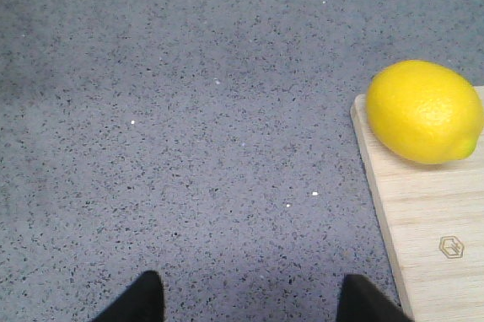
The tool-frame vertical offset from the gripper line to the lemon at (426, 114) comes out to 1.8 cm up.
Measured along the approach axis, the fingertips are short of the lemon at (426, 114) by 17.5 cm.
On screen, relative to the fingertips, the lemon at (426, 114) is higher.
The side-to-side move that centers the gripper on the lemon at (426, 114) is 11.6 cm to the right.
